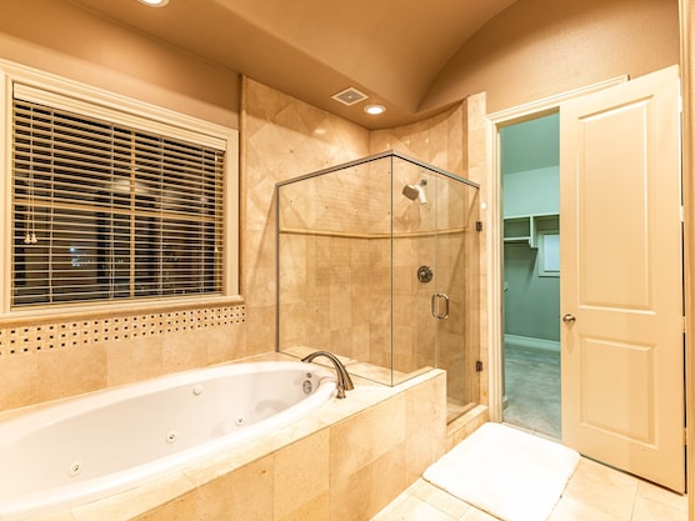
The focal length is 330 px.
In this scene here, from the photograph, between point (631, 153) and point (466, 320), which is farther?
point (466, 320)

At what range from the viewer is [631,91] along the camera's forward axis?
6.37 ft

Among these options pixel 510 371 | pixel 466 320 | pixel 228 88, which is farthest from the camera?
pixel 510 371

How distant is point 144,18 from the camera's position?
1.73 metres

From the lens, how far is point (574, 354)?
7.05ft

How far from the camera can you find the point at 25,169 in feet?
4.92

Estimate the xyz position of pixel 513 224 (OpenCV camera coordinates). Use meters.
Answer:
(2.32, -0.51, 4.79)

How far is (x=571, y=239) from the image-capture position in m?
2.16

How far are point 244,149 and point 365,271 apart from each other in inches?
51.5

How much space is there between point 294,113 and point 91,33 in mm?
1327

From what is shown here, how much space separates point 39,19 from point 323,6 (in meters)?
1.48

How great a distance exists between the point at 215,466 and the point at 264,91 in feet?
7.80

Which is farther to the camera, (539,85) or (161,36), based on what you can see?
(539,85)

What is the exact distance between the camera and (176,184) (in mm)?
2023

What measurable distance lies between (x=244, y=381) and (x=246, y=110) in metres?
1.85

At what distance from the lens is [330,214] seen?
2696mm

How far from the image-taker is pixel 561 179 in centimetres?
221

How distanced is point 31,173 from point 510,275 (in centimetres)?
511

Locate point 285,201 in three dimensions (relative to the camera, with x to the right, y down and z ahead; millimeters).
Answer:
(-489, -455, 2514)

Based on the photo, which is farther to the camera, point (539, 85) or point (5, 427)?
point (539, 85)

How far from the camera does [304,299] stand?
2611mm

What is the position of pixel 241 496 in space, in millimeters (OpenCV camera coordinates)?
(-359, 794, 1085)

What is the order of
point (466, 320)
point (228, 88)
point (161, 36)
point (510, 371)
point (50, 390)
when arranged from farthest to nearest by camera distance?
point (510, 371)
point (466, 320)
point (228, 88)
point (161, 36)
point (50, 390)
